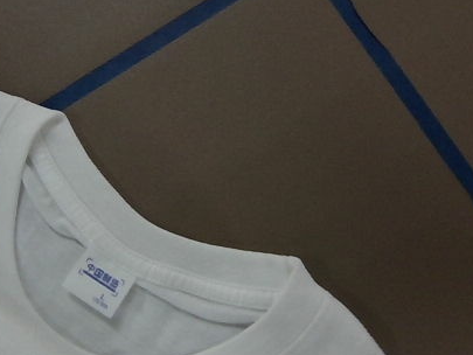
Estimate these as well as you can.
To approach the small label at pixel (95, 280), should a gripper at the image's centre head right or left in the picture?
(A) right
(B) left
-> (B) left
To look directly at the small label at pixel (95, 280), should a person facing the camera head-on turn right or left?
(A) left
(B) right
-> (B) right
